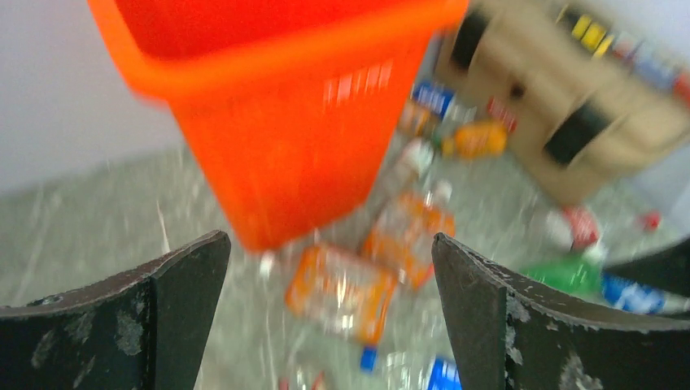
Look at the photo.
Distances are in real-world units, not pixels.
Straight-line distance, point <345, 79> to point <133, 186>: 0.473 metres.
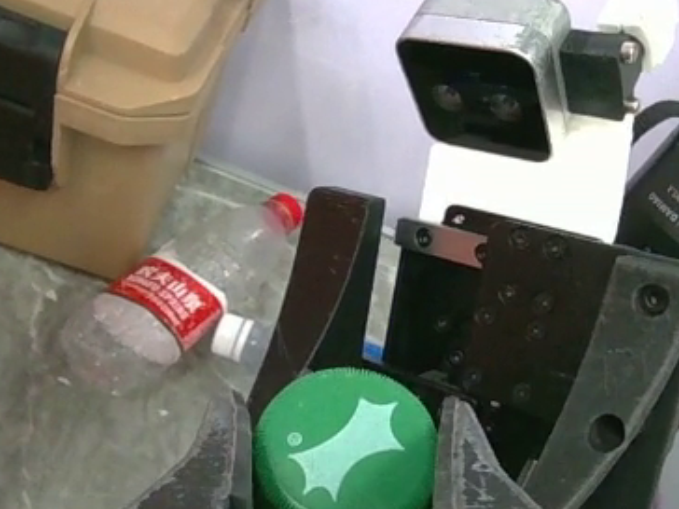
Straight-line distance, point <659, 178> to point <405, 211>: 0.528 metres.
